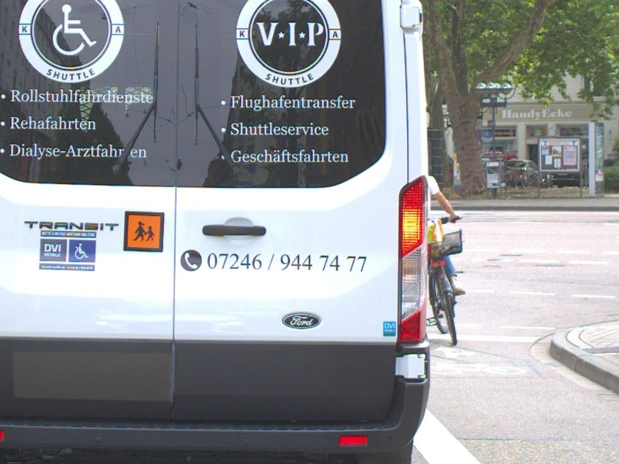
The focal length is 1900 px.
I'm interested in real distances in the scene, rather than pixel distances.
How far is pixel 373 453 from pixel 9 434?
1.35 metres

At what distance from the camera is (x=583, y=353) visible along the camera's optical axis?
14.5 metres

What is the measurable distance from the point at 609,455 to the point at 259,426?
11.6 feet

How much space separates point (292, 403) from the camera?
710cm

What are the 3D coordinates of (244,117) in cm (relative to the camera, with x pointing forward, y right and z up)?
(701, -24, 42)

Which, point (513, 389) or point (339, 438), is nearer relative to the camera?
point (339, 438)

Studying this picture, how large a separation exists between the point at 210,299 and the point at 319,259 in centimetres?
44

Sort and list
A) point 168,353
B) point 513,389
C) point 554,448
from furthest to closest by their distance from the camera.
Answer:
point 513,389 > point 554,448 > point 168,353

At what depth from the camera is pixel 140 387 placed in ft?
23.5

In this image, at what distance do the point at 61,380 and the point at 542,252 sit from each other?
21.8 meters

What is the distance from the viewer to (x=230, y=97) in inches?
278

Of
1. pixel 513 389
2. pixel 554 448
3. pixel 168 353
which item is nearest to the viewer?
pixel 168 353

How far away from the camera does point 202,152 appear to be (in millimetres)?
7089

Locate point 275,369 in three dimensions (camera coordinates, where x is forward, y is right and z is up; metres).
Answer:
(7.05, -0.12, -0.51)

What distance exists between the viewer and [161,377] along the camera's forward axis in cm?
710

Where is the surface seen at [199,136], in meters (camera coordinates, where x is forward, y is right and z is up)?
(7.16, -0.41, 0.36)

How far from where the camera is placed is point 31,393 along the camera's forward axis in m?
7.13

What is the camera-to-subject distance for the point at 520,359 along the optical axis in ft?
49.8

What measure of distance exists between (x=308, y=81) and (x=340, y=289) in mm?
778

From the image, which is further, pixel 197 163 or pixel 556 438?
pixel 556 438

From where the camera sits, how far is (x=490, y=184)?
65.7 meters

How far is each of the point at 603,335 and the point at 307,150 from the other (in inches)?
369
